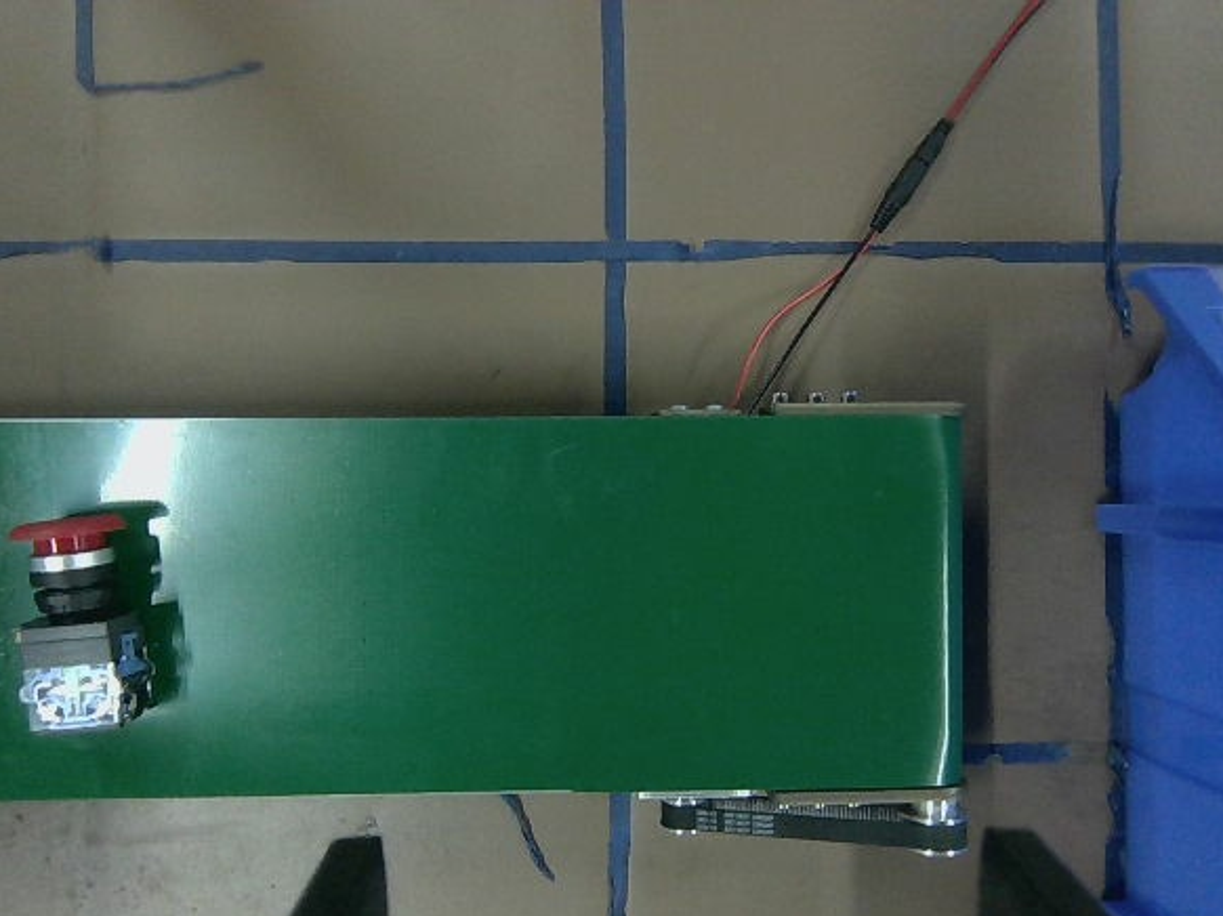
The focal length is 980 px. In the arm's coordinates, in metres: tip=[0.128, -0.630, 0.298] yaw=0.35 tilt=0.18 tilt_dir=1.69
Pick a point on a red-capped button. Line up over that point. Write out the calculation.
Red-capped button: at (80, 534)
Where the gripper would land: (615, 686)
Gap right in the image ≈ -0.202 m
Gap up in the image ≈ 0.064 m
Image right, in the arm's axes = (cos(yaw), sin(yaw)) = (cos(0.35), sin(0.35)) = (0.939, 0.343)
Image up, in the arm's axes = (-sin(yaw), cos(yaw)) = (-0.343, 0.939)
Move = gap right × image right + gap up × image up = -0.202 × (0.939, 0.343) + 0.064 × (-0.343, 0.939) = (-0.212, -0.009) m
Goal = tip + move = (0.128, -0.630) + (-0.212, -0.009) = (-0.084, -0.639) m
Distance to move = √((-0.212)² + (-0.009)²) = 0.212 m
Already lined up (within 0.02 m)? 0.212 ≥ 0.02, so no
